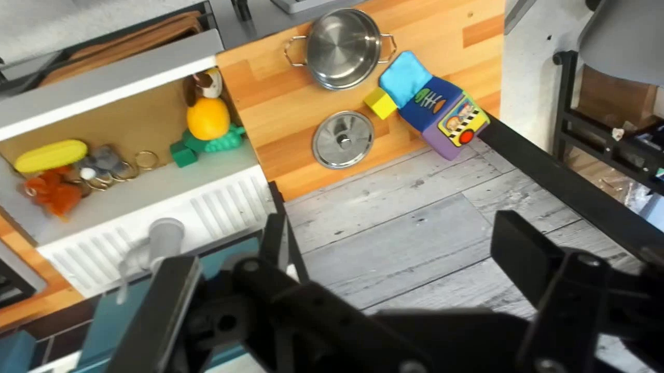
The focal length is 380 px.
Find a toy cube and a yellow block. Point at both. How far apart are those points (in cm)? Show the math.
Toy cube: at (185, 157), depth ≈ 57.8 cm
Yellow block: at (379, 101), depth ≈ 51.8 cm
Offset in the image plane ≈ 29.5 cm
Depth offset = 57.8 − 51.8 = 6.0 cm
Straight-line distance = √(offset in the image plane² + depth offset²) = √(29.5² + 6.0²) = 30.1 cm
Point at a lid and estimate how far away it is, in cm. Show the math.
Position in the image: (344, 133)
Edge pixels: (313, 139), (373, 139)
Span in pixels = 373 − 313 = 60 px
Physical span ≈ 9.1 cm
Distance = focal length × physical span ÷ span in pixels = 380 × 9.1 ÷ 60 = 57.6 cm
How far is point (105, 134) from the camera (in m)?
0.544
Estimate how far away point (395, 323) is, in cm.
8.7
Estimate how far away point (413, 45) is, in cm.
53.8
